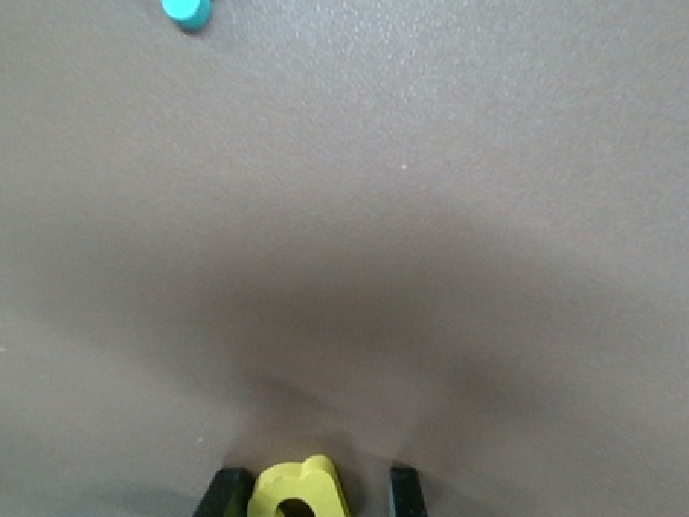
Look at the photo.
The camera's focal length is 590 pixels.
**Please tell me the depth of the point at (259, 2) as seen from the camera. Measure in m. Format: JSON**
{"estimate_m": 0.132}

**Let me check the distance from the point at (78, 83) to the point at (423, 232). Measure in m. Format: JSON**
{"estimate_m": 0.086}

**How far away does the point at (34, 252) sit from the point where this was shot? Measure in m. Format: JSON**
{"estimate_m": 0.144}

**Quick one: depth of the point at (226, 139)? Measure in m. Format: JSON**
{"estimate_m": 0.138}

**Estimate the distance from the camera to the point at (78, 83). Measure in m. Format: JSON**
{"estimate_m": 0.136}

**In this picture, how far from the camera is the point at (205, 44)? Measure in m. Format: JSON**
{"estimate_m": 0.134}

